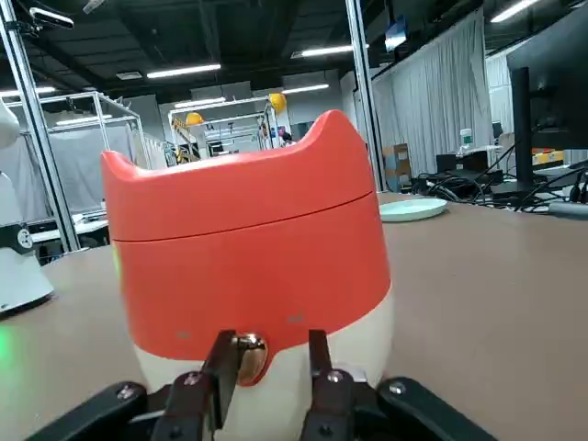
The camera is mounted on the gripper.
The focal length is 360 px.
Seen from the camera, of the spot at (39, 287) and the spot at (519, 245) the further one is the spot at (39, 287).
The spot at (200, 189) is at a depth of 16 centimeters.
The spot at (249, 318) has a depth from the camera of 17 centimeters.
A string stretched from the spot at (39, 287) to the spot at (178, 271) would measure 62 centimeters.
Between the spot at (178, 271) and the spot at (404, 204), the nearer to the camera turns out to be the spot at (178, 271).
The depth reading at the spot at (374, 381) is 21 centimeters.
